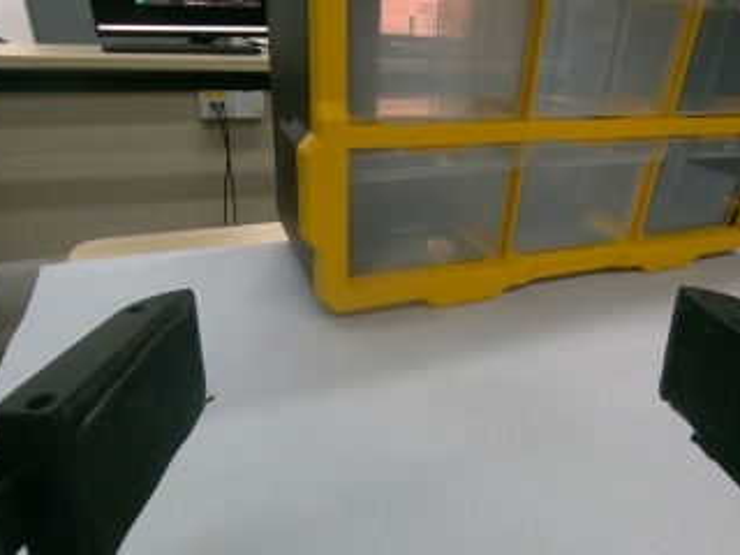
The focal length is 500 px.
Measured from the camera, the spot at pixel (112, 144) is 51.3 inches away.
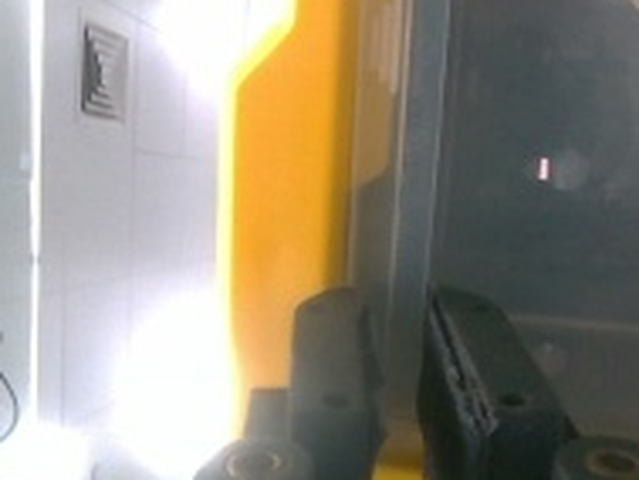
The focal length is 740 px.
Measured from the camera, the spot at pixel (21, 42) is 109.7 inches away.
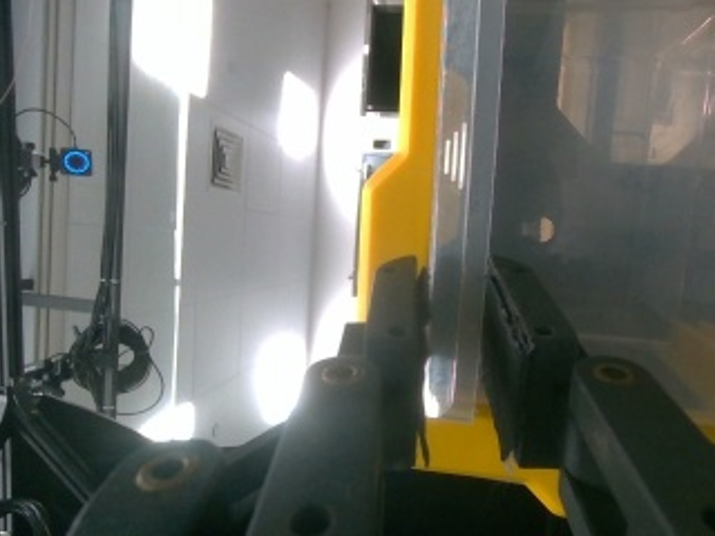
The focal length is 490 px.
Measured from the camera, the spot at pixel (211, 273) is 125.4 inches away.
